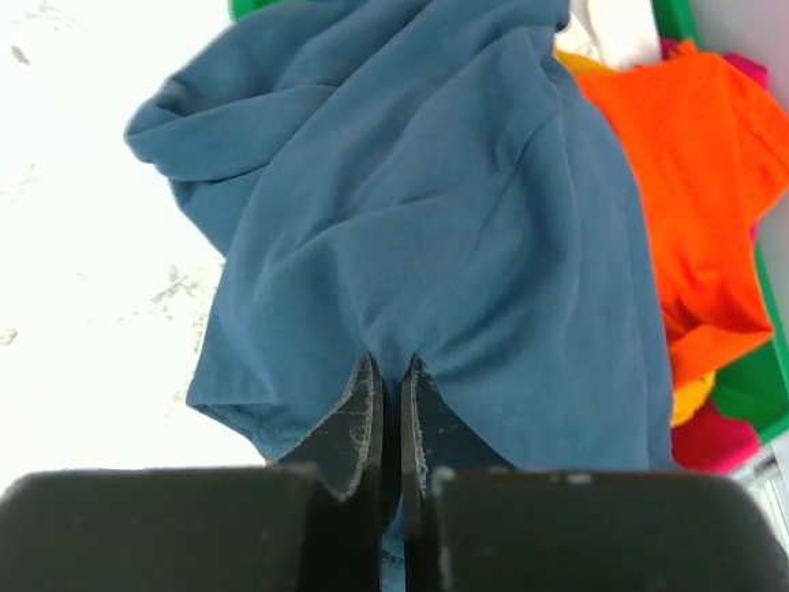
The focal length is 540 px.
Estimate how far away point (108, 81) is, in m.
0.291
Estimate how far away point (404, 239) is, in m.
0.148
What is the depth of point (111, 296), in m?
0.301
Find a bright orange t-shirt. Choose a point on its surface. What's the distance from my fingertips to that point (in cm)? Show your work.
Where the fingertips would meet: at (394, 370), depth ≈ 14.9 cm
Bright orange t-shirt: at (714, 150), depth ≈ 28.8 cm
Forward = object depth - fingertip depth = 28.8 - 14.9 = 13.9 cm
Right of the fingertips ≈ 17.3 cm
Down from the fingertips ≈ -10.0 cm
Distance = √(forward² + right² + down²) = √(13.9² + 17.3² + (-10.0)²) = 24.3 cm
